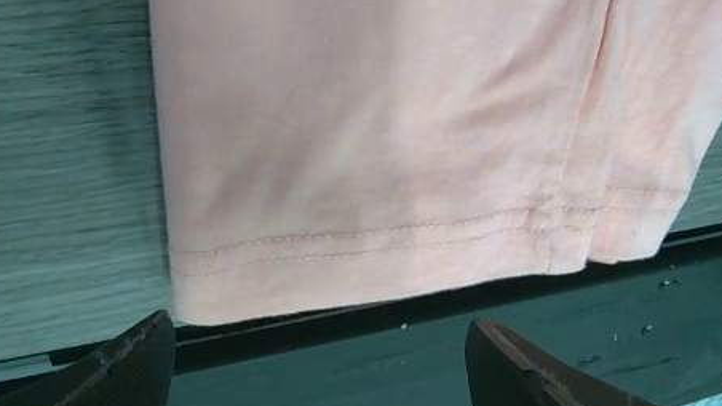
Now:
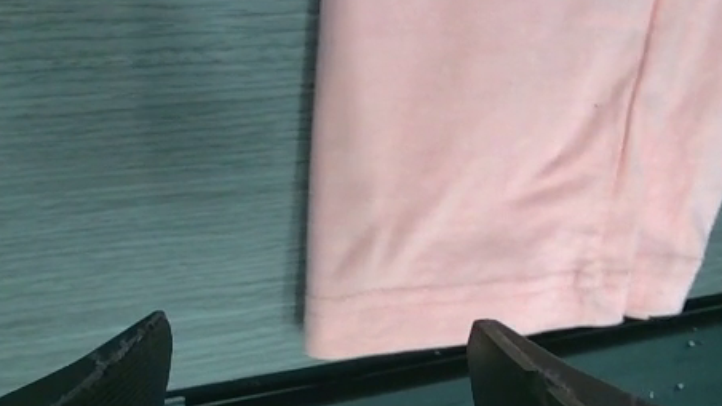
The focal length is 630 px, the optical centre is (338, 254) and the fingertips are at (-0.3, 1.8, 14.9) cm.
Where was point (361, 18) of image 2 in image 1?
out of view
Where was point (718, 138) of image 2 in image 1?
out of view
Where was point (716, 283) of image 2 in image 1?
[702, 215]
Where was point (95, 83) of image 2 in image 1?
out of view
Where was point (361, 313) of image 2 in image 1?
[244, 268]
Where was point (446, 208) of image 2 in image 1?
[353, 132]
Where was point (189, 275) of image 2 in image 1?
[8, 222]
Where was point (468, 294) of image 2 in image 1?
[387, 241]
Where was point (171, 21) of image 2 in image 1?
out of view
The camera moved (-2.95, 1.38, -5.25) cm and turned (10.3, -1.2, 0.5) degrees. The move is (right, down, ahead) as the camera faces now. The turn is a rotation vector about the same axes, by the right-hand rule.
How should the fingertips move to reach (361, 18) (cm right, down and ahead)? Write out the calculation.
In image 1: out of view, so can't triangulate
Depth by eye ≈ 18.4 cm
Right of the camera = (x - centre x) * depth / focal length = (361 - 338) * 18.4 / 630 = 0.7 cm
Down from the camera = (y - centre y) * depth / focal length = (18 - 254) * 18.4 / 630 = -6.9 cm
Offset = (right, down, depth) - fingertips = (0.7, -6.9, 18.4) - (-0.3, 1.8, 14.9) = (1.0, -8.7, 3.5) cm
If I closed now, would that point be between the fingertips? no
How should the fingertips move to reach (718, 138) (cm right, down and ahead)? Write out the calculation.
In image 1: out of view, so can't triangulate
Depth by eye ≈ 24.0 cm
Right of the camera ≈ 14.7 cm
Down from the camera ≈ -4.5 cm
Offset = (right, down, depth) - fingertips = (14.7, -4.5, 24.0) - (-0.3, 1.8, 14.9) = (15.0, -6.3, 9.1) cm
If I closed now, would that point be between the fingertips? no
